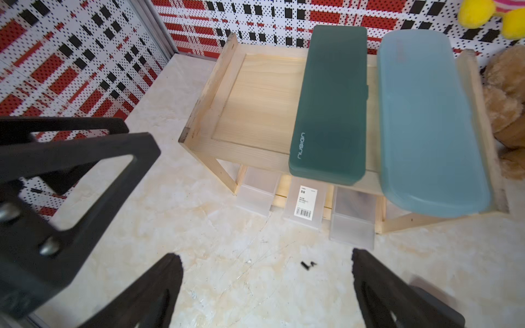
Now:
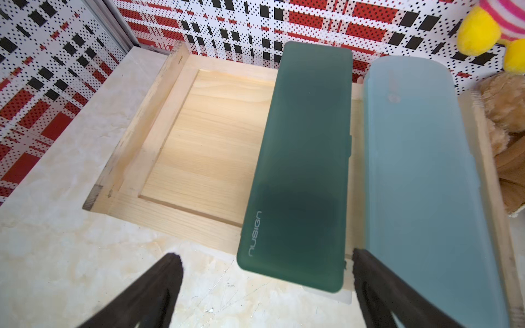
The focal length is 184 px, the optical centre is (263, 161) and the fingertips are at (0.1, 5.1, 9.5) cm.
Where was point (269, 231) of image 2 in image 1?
[310, 147]
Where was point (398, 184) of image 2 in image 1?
[406, 117]
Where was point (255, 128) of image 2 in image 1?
[293, 91]
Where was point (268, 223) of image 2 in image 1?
[309, 142]
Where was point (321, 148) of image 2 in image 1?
[344, 94]
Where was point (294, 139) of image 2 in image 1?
[325, 90]
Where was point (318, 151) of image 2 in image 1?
[343, 96]
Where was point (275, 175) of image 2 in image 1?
[311, 113]
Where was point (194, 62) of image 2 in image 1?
[242, 48]
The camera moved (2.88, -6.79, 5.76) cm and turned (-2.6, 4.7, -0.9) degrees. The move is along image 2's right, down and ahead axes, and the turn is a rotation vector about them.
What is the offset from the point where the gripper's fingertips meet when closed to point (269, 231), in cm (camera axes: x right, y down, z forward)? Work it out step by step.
In image 1: (310, 147)
Lens distortion: small
Corrected for the turn = (310, 147) rotated by (2.6, -4.7, 0.9) degrees = (295, 139)
Shift in y = 139 − 231 = -92 px
Pixels from centre = 139 − 161 = -22 px
Depth = (focal length × move down − pixels from centre × move ahead) ÷ shift = (184 × (-6.79) − (-22) × 5.76) ÷ (-92) = (-1249.36 − (-126.72)) ÷ (-92) = -1122.64 ÷ (-92) = 12.2 cm
Right of the camera ≈ 0.4 cm
Down from the camera ≈ 4.3 cm
From the fingertips = (right, down, depth) − fingertips = (0.4, 4.3, 12.2) − (0.1, 5.1, 9.5) = (0.3, -0.8, 2.7) cm
Would closing now pinch that exact spot? no
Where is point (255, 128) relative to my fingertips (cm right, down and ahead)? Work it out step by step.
In image 1: (293, 91)
Lens distortion: small, but non-square pixels can throw off triangulation
Depth ≈ 19.2 cm
Right of the camera ≈ -0.8 cm
Down from the camera ≈ -3.2 cm
From the fingertips = (right, down, depth) − fingertips = (-0.8, -3.2, 19.2) − (0.1, 5.1, 9.5) = (-0.9, -8.3, 9.7) cm
Would closing now pinch that exact spot? no
